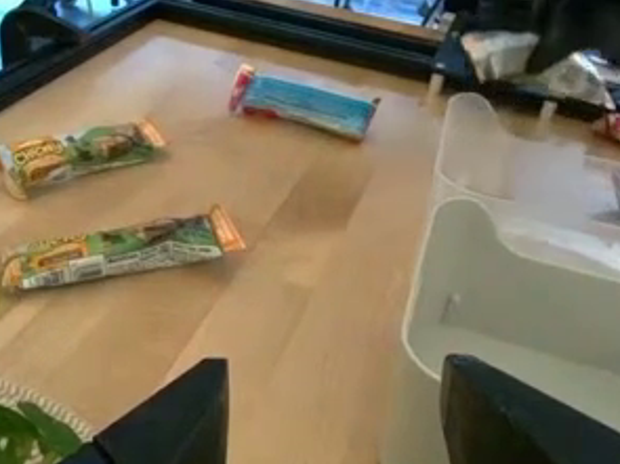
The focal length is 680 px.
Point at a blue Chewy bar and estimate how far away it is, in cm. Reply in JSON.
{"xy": [267, 95], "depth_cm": 56.3}
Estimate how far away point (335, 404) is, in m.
0.334
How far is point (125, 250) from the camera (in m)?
0.381
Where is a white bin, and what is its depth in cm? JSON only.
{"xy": [574, 299], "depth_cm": 35.3}
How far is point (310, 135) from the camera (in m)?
0.560
